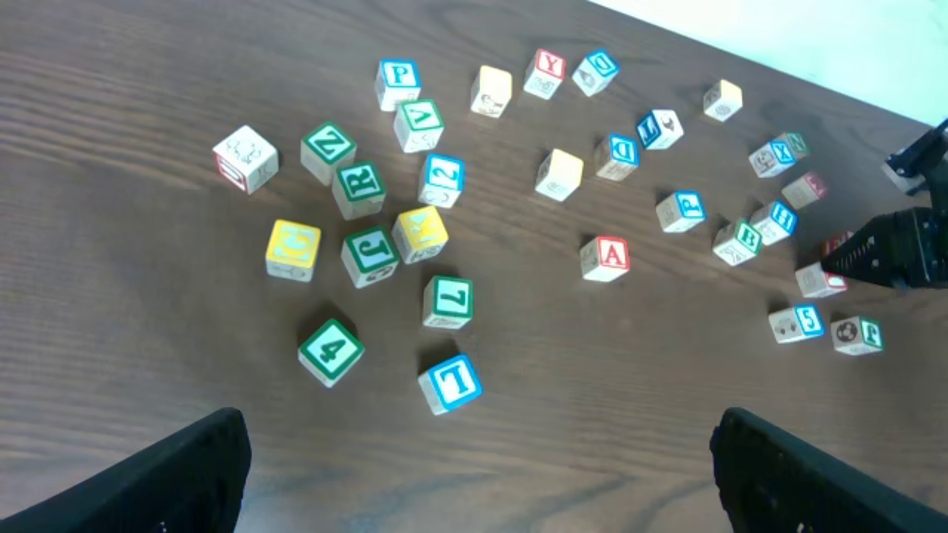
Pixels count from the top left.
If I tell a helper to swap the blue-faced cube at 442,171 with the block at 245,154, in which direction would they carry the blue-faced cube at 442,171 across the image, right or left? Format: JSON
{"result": "left"}

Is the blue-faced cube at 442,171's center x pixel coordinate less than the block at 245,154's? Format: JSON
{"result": "no"}

